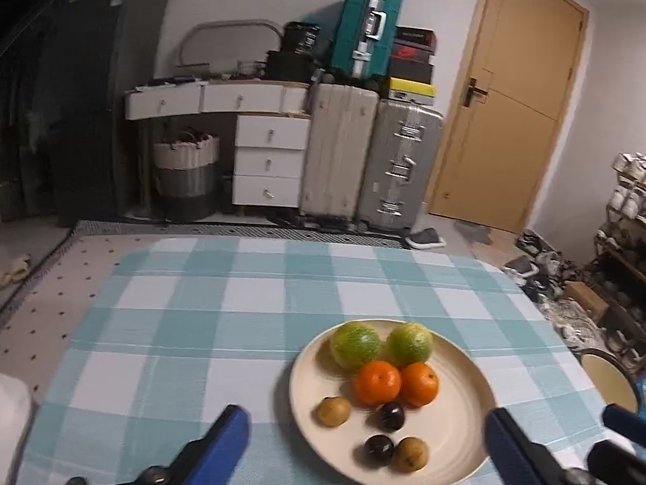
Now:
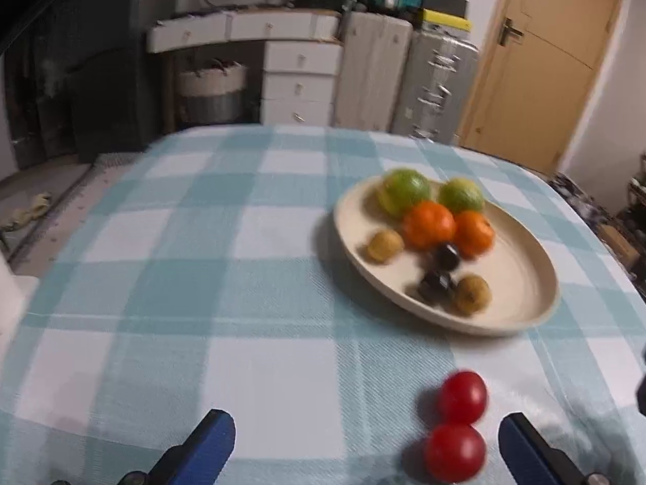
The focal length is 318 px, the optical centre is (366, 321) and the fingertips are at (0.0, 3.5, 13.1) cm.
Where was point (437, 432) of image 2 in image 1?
out of view
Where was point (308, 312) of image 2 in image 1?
[270, 479]
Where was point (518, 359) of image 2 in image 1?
out of view
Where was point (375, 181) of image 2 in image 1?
[328, 331]
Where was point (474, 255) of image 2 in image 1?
[418, 405]
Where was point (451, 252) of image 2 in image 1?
[395, 413]
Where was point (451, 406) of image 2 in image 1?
out of view
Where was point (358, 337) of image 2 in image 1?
out of view
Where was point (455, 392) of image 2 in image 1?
out of view
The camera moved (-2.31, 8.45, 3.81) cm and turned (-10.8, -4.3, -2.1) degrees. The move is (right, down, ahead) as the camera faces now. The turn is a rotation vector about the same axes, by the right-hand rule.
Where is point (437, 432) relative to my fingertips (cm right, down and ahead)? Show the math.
Same point in image 1: out of view, so can't triangulate
Estimated depth ≈ 15.1 cm
Right of the camera ≈ 3.6 cm
Down from the camera ≈ 5.6 cm
From the fingertips = (right, down, depth) − fingertips = (3.6, 5.6, 15.1) − (0.0, 3.5, 13.1) = (3.6, 2.1, 2.0) cm
Between the fingers? no
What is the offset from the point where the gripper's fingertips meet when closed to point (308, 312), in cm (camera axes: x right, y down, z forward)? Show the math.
Same point in image 1: (270, 479)
Lens distortion: too large to triangulate
Estimated depth ≈ 20.9 cm
Right of the camera = (x − centre x) × depth / focal length = (308 − 366) × 20.9 / 318 = -3.8 cm
Down from the camera = (y − centre y) × depth / focal length = (312 − 321) × 20.9 / 318 = -0.6 cm
From the fingertips = (right, down, depth) − fingertips = (-3.8, -0.6, 20.9) − (0.0, 3.5, 13.1) = (-3.8, -4.1, 7.8) cm
Between the fingers? no
